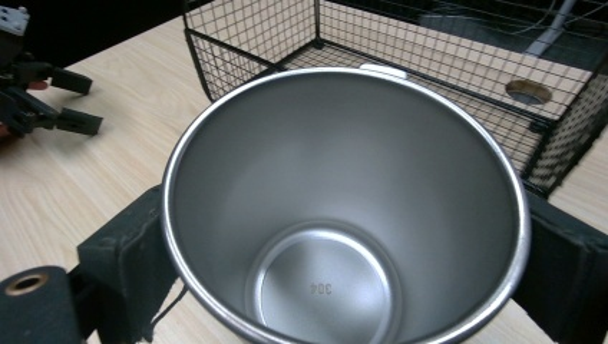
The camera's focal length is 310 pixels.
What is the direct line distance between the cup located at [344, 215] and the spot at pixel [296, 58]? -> Best guess: 37.0 cm.
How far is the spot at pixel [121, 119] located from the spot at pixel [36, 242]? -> They're about 16.5 cm apart.
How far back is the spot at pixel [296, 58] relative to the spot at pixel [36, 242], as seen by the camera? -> It's 17.0 cm farther away.
